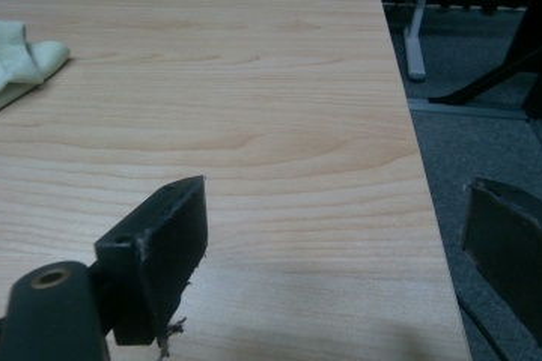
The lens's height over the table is 0.122 m.
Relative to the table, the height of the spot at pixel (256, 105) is 0.000 m.
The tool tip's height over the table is 0.036 m.
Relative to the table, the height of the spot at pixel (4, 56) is 0.016 m.
